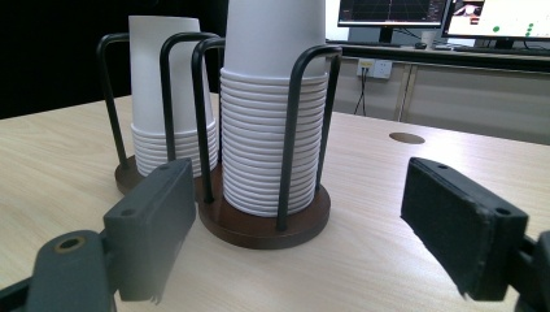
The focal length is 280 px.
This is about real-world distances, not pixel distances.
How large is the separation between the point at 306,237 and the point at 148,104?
0.520ft

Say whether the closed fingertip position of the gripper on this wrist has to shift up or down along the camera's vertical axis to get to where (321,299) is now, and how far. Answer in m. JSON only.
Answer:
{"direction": "down", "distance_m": 0.074}

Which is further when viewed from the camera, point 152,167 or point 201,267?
point 152,167

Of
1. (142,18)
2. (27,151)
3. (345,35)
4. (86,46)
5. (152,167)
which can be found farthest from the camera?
(345,35)

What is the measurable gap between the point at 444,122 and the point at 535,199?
55.07 inches

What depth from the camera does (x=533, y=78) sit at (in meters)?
1.264

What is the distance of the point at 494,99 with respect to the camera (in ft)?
4.436

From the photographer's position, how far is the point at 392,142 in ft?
1.307

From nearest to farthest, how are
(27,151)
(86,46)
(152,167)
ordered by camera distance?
1. (152,167)
2. (27,151)
3. (86,46)

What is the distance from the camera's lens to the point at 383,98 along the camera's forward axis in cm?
158.3

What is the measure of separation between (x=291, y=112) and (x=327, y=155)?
0.647 feet

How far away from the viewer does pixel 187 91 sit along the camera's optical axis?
227 mm

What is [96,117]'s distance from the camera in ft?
1.456

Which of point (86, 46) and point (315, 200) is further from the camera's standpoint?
point (86, 46)

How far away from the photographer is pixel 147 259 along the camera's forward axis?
0.066 m

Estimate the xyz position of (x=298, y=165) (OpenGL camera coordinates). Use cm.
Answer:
(1.7, -0.7, -19.4)

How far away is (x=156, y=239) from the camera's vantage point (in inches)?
2.71

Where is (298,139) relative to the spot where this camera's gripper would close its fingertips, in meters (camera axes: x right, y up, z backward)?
(0.007, 0.017, -0.074)

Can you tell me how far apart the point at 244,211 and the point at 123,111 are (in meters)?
0.398

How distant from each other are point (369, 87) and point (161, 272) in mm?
1681

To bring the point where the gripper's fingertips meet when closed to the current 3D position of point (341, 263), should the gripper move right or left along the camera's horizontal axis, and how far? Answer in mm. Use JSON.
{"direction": "right", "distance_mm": 35}

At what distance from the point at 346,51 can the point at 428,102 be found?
51.0 cm

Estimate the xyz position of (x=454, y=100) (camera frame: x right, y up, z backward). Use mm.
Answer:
(920, 279, -1432)

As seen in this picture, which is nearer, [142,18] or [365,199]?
[142,18]

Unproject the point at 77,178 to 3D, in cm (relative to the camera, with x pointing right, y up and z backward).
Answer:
(-18.9, -2.2, -26.8)

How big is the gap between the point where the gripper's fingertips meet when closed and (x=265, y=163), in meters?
0.077

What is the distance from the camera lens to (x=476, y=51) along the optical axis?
1301 millimetres
